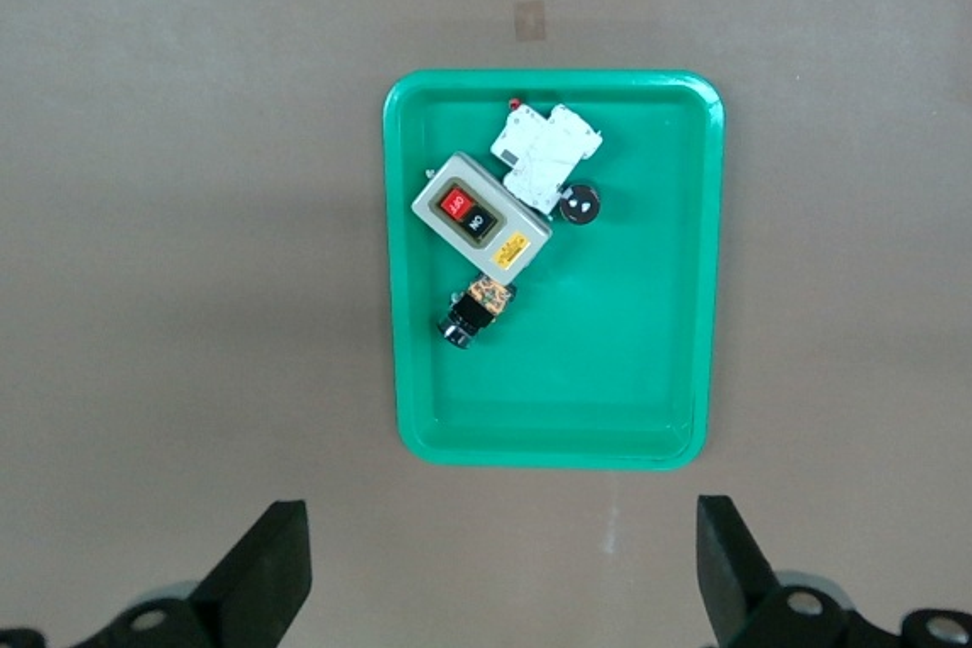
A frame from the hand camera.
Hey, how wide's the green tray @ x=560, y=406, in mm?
263 millimetres

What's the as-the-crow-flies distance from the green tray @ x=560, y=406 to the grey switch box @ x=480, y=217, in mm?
193 millimetres

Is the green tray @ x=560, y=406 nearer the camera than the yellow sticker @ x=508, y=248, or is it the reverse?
The yellow sticker

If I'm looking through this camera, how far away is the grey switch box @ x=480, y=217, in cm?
49.8 centimetres

